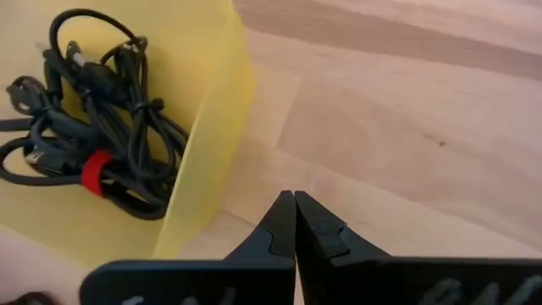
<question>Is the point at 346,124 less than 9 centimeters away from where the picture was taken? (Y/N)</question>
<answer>N.</answer>
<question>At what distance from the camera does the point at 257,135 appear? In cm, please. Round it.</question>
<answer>17 centimeters.</answer>
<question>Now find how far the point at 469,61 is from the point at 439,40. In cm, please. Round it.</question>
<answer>2 centimeters.</answer>
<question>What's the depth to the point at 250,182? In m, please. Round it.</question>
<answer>0.17 meters.</answer>
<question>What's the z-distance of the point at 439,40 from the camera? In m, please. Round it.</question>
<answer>0.16 meters.</answer>
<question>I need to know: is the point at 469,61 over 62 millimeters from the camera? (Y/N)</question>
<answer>Y.</answer>
